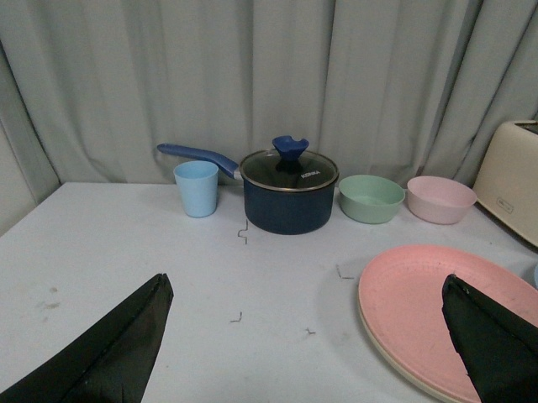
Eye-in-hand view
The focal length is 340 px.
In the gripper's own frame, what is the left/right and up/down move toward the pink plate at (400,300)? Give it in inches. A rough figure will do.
Right 6 in, down 10 in
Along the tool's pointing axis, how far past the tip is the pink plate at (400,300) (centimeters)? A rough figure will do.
Approximately 23 cm
